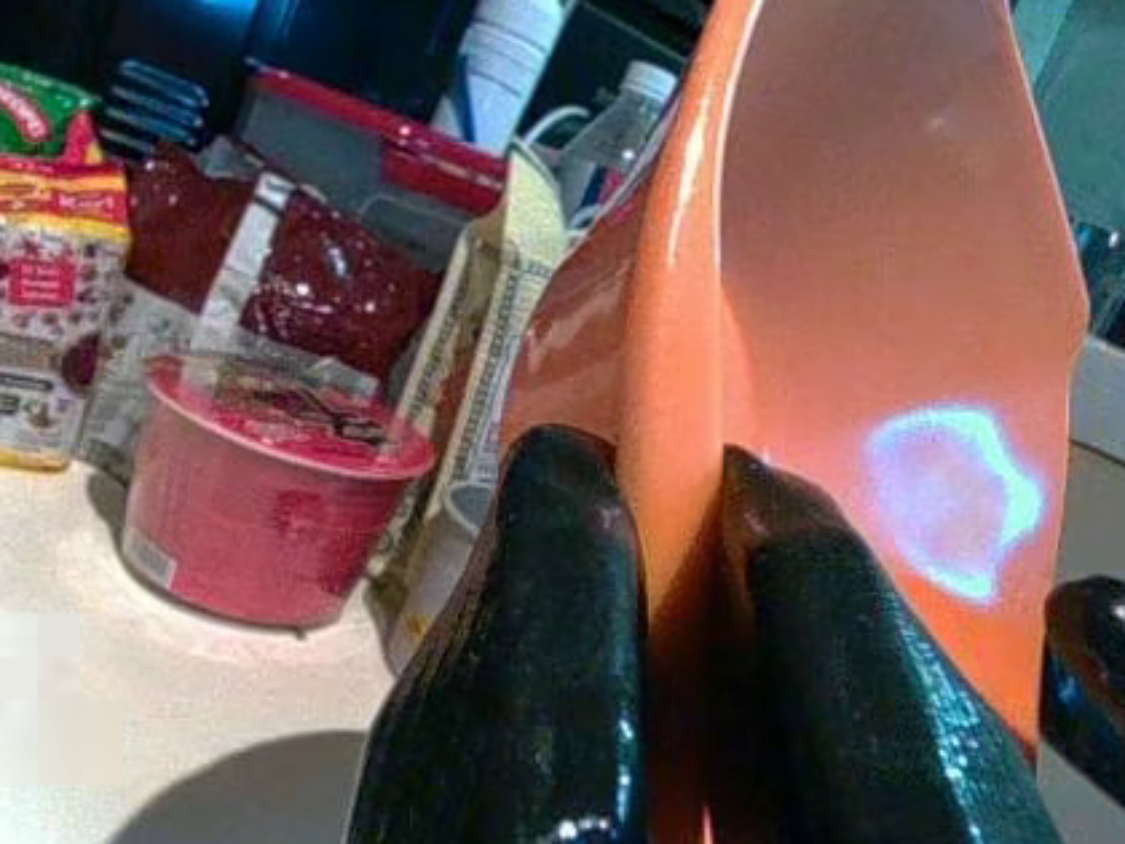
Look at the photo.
How about the red container at (269, 480), does it exceed 4 cm across? Yes or no?
yes
